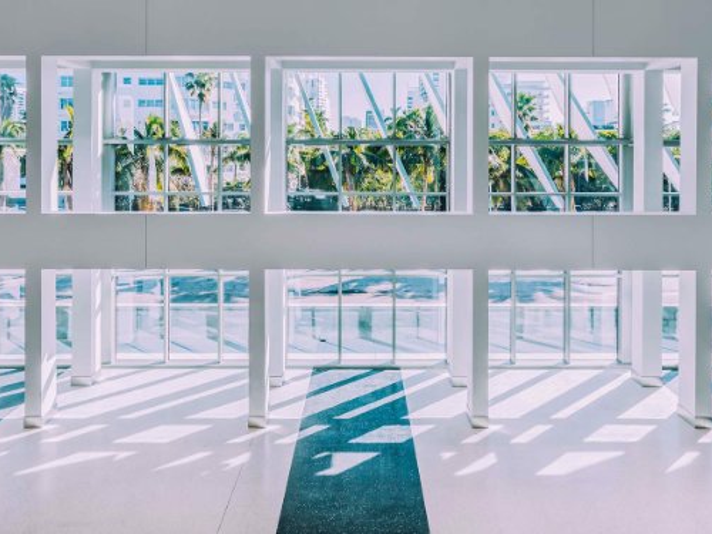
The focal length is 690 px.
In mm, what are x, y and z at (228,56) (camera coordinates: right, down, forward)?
(-2004, -3317, 10852)

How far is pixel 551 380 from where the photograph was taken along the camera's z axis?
13.9 metres

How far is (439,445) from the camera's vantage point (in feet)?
33.2

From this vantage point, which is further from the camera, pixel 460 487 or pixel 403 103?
pixel 403 103

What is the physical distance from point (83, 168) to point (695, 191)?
11.0 metres

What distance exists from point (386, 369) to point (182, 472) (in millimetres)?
6594

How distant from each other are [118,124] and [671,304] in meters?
20.8

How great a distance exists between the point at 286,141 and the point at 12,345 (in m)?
10.9

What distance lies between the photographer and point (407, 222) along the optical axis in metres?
10.9

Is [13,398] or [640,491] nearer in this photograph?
[640,491]

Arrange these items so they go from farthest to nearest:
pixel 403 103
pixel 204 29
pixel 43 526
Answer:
pixel 403 103 → pixel 204 29 → pixel 43 526

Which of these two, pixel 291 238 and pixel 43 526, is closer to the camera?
pixel 43 526

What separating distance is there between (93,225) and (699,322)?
979 cm

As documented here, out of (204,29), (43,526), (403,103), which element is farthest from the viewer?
(403,103)

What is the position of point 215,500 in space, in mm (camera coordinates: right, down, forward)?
(-1670, 2783, 8220)

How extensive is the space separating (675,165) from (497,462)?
36.3ft

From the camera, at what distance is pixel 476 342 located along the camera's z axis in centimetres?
1088

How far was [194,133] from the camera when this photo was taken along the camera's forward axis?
1675 cm

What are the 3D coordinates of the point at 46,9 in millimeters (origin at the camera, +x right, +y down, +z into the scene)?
(-4834, -4024, 10819)

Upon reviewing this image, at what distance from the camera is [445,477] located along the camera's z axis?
887cm

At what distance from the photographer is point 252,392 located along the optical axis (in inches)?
436

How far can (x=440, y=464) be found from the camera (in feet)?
30.6

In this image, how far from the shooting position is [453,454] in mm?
9695
